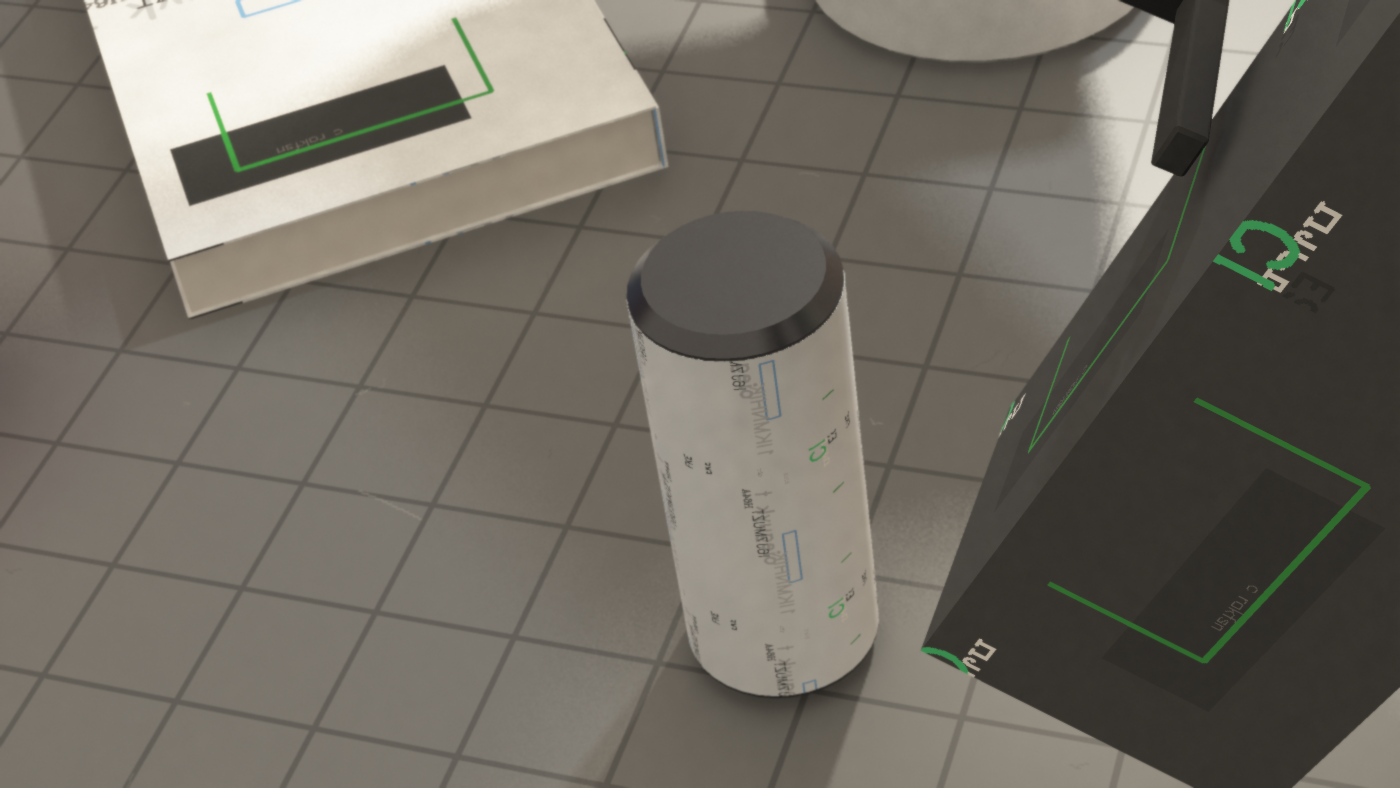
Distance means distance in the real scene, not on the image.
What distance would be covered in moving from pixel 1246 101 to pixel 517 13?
1.628 ft

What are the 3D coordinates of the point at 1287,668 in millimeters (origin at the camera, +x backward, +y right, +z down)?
(-436, 102, 48)

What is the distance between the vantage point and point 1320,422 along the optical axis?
0.392 meters

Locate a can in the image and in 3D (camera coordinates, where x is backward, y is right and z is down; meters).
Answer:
(758, 448), at (-0.607, 0.014, 0.013)

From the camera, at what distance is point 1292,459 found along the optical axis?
0.400 m

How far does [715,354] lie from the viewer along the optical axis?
587 millimetres

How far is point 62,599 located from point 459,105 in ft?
0.718

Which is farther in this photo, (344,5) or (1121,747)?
(344,5)

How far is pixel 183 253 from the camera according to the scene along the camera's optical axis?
80.5 cm

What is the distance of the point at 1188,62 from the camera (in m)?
0.416

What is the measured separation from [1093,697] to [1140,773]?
19.6 centimetres

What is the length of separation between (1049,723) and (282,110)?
35.5cm

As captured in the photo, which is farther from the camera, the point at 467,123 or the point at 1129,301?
the point at 467,123

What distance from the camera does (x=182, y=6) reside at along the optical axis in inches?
35.72

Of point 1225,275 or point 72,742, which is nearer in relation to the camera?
point 1225,275

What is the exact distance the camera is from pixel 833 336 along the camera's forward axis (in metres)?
0.599

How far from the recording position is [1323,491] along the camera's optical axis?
1.321ft

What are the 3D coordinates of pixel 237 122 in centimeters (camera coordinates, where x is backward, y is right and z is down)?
(-85.2, -15.8, -9.3)
